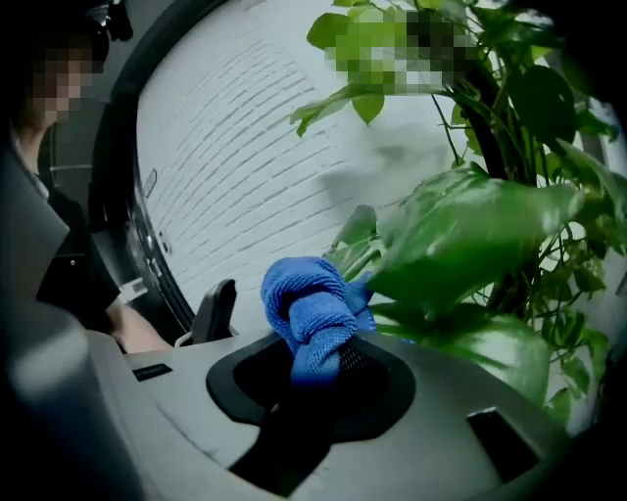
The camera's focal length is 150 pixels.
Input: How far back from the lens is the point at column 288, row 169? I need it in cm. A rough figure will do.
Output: 54 centimeters
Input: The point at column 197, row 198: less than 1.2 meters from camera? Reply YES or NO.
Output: YES
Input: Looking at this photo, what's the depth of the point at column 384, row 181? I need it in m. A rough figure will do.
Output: 0.47 meters
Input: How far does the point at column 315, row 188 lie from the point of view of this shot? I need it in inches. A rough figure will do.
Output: 21 inches
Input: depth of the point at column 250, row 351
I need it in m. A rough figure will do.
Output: 0.06 meters
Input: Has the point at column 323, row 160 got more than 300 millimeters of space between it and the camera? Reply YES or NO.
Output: YES
